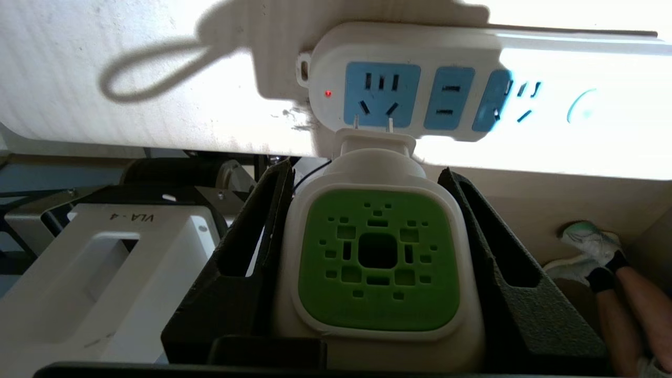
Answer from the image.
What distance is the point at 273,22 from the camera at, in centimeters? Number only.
16.0
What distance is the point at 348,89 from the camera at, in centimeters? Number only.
15.5
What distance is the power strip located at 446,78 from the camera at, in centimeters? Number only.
14.9
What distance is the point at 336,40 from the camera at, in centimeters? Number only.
14.5
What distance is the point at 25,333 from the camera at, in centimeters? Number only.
29.1
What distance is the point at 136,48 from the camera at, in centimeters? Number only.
17.1
